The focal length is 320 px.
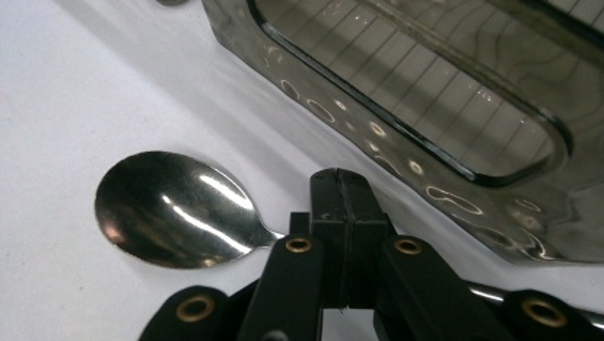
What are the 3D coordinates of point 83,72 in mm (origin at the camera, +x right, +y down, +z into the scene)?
(-90, -40, 130)

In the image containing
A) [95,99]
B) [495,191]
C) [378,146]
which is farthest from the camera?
[95,99]

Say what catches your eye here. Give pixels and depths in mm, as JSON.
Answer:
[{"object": "spoon", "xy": [174, 210], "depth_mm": 107}, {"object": "white worktop", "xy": [59, 98], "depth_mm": 126}]

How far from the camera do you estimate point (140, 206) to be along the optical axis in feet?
0.341

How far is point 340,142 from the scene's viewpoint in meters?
0.119

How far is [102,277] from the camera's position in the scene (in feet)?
0.341

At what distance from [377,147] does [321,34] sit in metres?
0.061

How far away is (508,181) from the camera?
0.073 m

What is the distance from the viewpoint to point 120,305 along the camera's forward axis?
0.101 metres

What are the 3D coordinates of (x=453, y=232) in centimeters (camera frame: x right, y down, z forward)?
(5.2, 2.1, 10.8)

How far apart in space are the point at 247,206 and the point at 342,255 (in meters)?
0.048

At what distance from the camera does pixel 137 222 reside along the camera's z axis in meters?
0.103

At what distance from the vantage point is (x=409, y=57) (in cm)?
13.0

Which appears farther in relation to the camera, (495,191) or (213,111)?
(213,111)

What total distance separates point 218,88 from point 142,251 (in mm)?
66

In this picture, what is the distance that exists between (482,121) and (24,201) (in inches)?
6.73

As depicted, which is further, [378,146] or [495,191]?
[378,146]

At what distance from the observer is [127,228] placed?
0.101 meters
